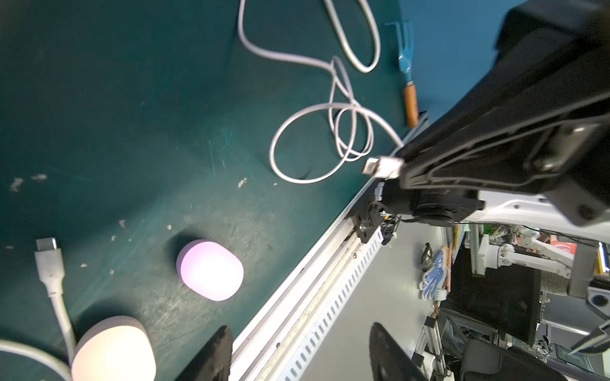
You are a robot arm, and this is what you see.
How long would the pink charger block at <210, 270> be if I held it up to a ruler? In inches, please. I'd guess 2.4 in.
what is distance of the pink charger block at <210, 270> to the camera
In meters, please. The depth is 0.183 m.
